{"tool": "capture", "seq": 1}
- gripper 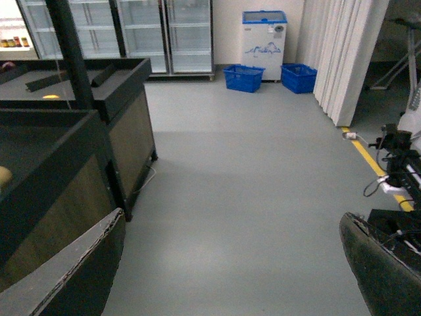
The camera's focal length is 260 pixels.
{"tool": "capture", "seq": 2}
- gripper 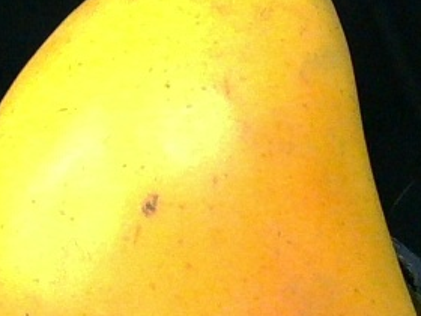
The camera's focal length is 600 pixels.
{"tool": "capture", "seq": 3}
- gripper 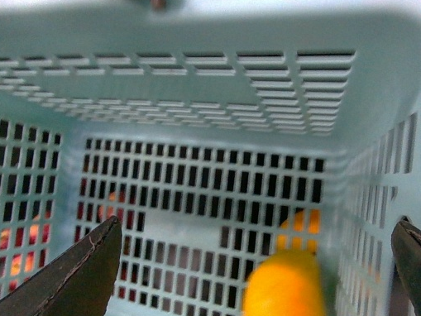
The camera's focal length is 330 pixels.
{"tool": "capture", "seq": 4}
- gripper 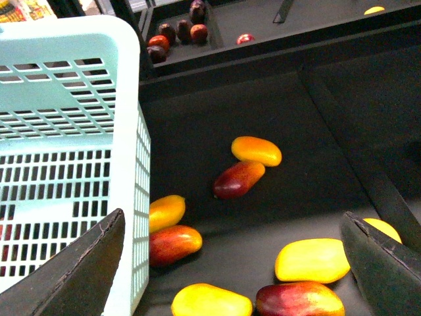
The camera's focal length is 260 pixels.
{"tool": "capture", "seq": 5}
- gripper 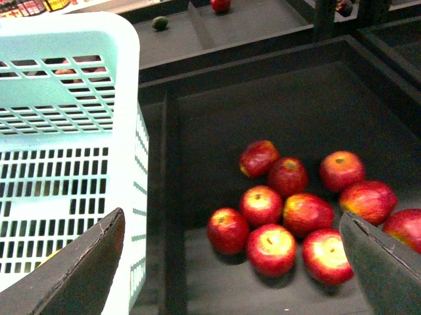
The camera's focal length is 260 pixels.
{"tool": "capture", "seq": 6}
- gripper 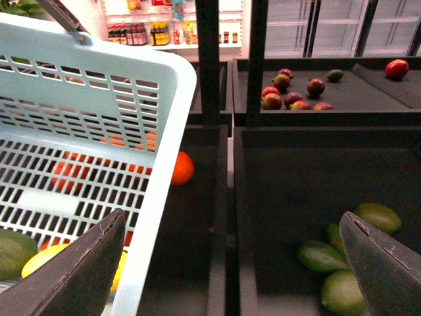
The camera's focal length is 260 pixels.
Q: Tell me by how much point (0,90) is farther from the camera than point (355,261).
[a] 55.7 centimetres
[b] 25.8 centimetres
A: [b] 25.8 centimetres
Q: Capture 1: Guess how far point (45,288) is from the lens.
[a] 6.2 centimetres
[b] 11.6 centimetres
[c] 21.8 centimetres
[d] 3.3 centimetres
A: [a] 6.2 centimetres
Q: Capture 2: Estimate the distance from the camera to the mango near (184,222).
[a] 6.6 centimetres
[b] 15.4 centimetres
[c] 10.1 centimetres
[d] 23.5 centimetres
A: [a] 6.6 centimetres
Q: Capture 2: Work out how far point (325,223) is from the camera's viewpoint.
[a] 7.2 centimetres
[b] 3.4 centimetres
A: [a] 7.2 centimetres
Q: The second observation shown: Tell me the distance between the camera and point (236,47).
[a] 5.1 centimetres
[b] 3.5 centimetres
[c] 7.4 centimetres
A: [c] 7.4 centimetres
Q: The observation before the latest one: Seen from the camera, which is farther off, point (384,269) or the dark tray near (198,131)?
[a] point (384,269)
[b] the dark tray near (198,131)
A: [b] the dark tray near (198,131)
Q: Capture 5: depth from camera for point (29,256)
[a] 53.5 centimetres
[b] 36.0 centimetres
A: [b] 36.0 centimetres
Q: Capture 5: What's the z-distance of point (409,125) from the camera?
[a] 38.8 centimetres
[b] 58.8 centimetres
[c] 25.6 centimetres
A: [b] 58.8 centimetres
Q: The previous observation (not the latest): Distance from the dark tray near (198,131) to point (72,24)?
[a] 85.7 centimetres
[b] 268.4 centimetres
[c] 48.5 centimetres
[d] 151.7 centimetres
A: [c] 48.5 centimetres
